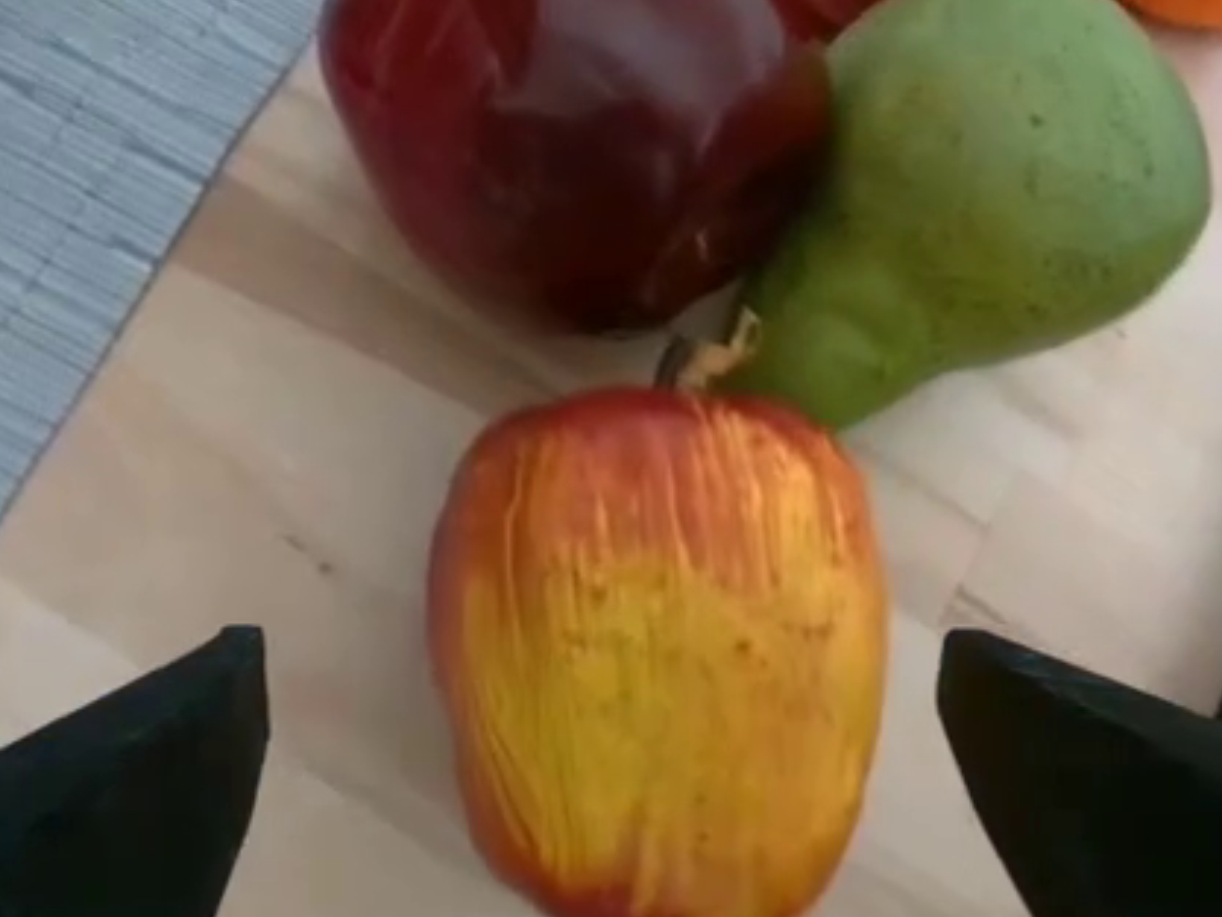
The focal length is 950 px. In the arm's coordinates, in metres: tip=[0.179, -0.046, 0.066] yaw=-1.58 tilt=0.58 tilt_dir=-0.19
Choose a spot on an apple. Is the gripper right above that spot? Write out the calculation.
Apple: at (660, 657)
Spot straight below the gripper: (589, 670)
Gap right in the picture: about 0.010 m
Gap up in the picture: about 0.002 m
Picture right, in the arm's axes = (cos(yaw), sin(yaw)) = (cos(-1.58), sin(-1.58)) = (-0.009, -1.000)
Picture up, in the arm's axes = (-sin(yaw), cos(yaw)) = (1.000, -0.009)
Move = gap right * picture right + gap up * picture up = 0.010 * (-0.009, -1.000) + 0.002 * (1.000, -0.009) = (0.002, -0.010) m
New position = tip + move = (0.179, -0.046) + (0.002, -0.010) = (0.181, -0.056) m
Distance to move = sqrt(0.002^2 + (-0.010)^2) = 0.010 m
Lined up (within 0.02 m)? 0.010 < 0.02, so yes
